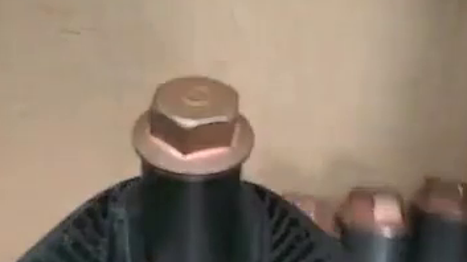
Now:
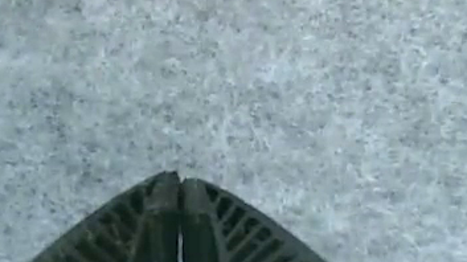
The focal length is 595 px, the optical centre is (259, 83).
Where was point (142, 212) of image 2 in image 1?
on the gripper
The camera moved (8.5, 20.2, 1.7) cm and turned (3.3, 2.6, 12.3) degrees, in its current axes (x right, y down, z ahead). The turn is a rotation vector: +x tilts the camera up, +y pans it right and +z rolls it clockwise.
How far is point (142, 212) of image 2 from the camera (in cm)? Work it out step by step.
In image 1: it moves with the camera, so can't triangulate
Estimated depth ≈ 11.4 cm
